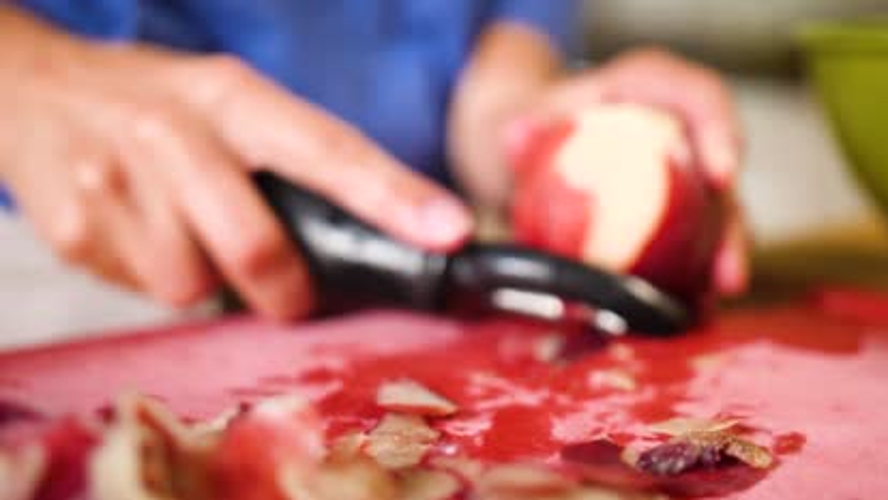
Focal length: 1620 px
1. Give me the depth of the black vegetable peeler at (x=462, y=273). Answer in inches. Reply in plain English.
In camera coordinates, the black vegetable peeler at (x=462, y=273) has a depth of 22.4 in.
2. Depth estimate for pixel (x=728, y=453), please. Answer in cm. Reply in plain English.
Measured from the camera, pixel (x=728, y=453) is 43.8 cm away.
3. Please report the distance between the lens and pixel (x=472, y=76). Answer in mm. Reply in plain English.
Pixel (x=472, y=76) appears at a camera distance of 797 mm.
